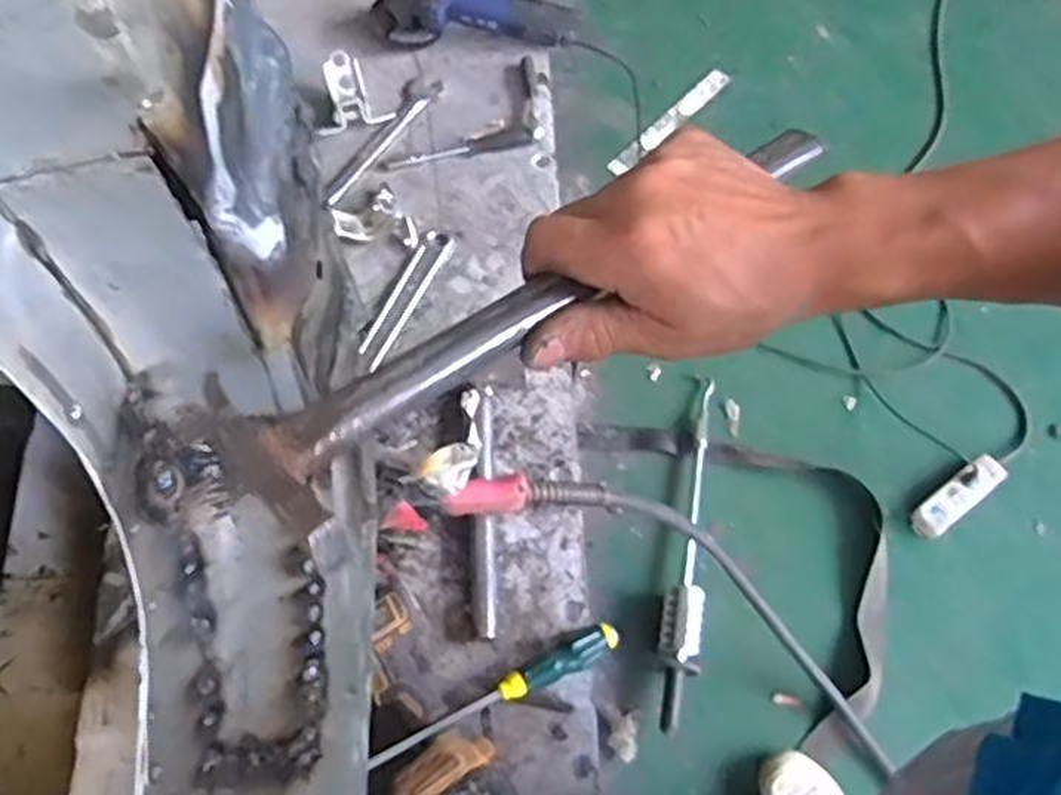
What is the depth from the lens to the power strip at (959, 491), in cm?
144.8
